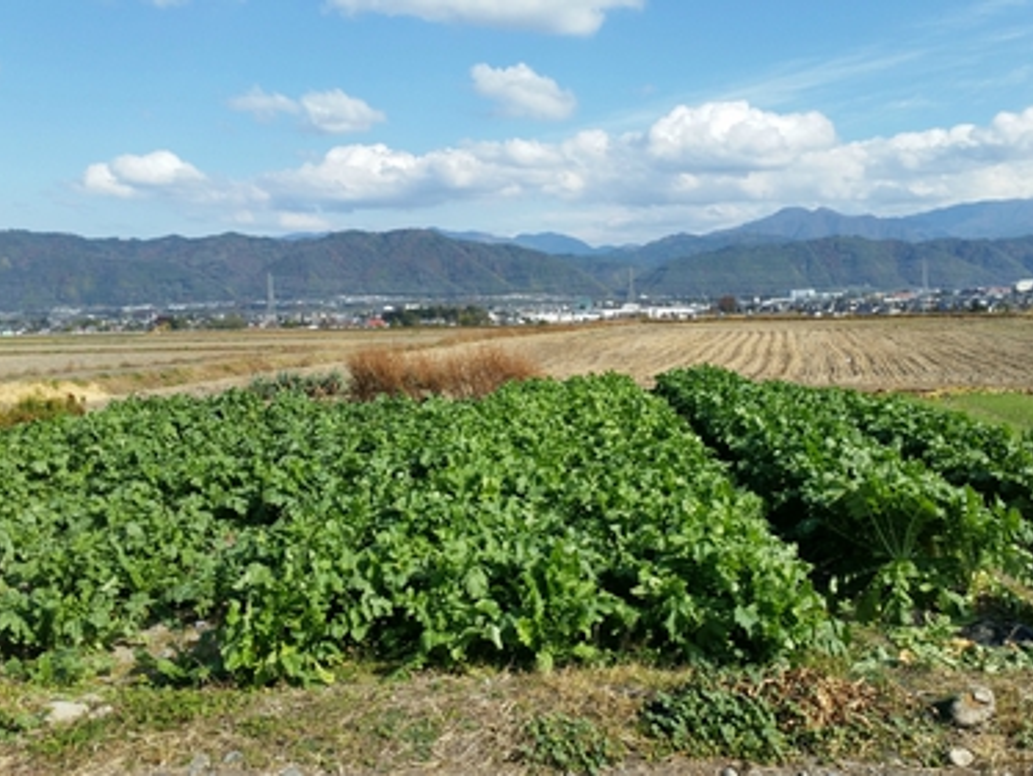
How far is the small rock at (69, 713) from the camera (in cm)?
602.3
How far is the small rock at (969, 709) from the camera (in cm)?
570.7
